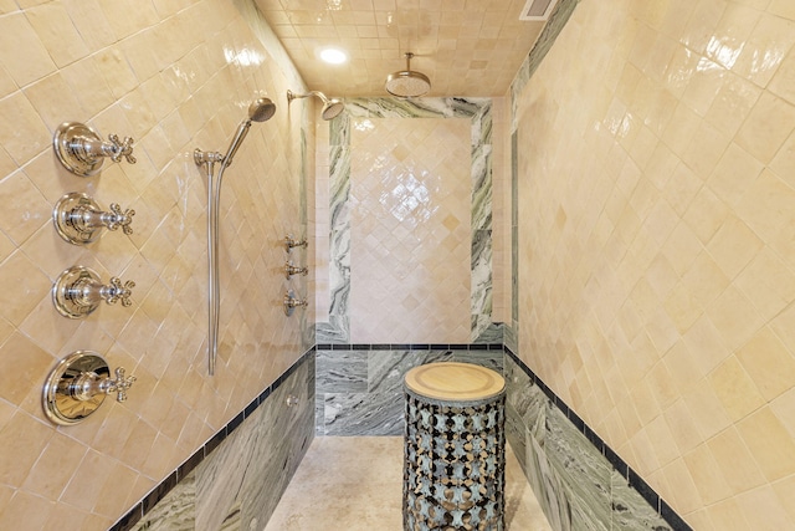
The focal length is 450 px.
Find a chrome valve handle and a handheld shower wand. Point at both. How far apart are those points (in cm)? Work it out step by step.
Chrome valve handle: pixel (81, 387), depth ~ 86.8 cm
Handheld shower wand: pixel (214, 208), depth ~ 122.6 cm
Gap in the image plane ~ 40.6 cm
Depth gap = 122.6 - 86.8 = 35.8 cm
Straight-line distance = sqrt(gap in the image plane**2 + depth gap**2) = sqrt(40.6**2 + 35.8**2) = 54.1 cm
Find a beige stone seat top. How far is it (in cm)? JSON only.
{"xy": [455, 382], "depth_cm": 157.3}
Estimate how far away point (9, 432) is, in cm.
78.5
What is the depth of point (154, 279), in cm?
104.7
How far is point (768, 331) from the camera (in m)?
0.800
